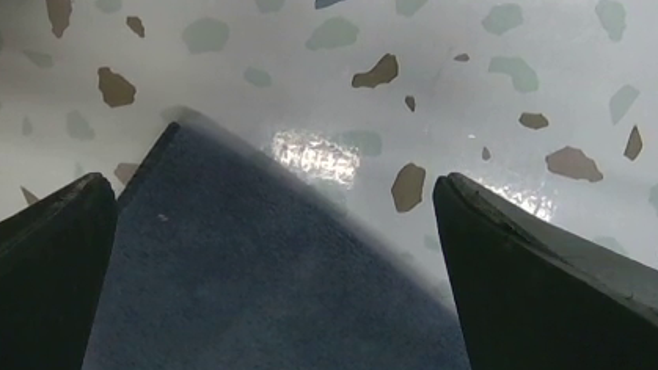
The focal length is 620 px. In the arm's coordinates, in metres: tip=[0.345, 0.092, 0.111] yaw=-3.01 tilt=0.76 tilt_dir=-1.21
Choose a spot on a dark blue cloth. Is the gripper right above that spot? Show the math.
Dark blue cloth: at (266, 339)
Spot straight below the gripper: (327, 122)
Offset right in the picture ≈ -0.024 m
Offset up in the picture ≈ -0.093 m
Picture right, in the arm's axes = (cos(yaw), sin(yaw)) = (cos(-3.01), sin(-3.01)) = (-0.991, -0.131)
Picture up, in the arm's axes = (-sin(yaw), cos(yaw)) = (0.131, -0.991)
Move = offset right × picture right + offset up × picture up = -0.024 × (-0.991, -0.131) + (-0.093) × (0.131, -0.991) = (0.012, 0.095) m
Target = tip + move = (0.345, 0.092) + (0.012, 0.095) = (0.357, 0.187) m
Distance to move = √(0.012² + 0.095²) = 0.096 m
Lined up (within 0.02 m)? 0.096 ≥ 0.02, so no
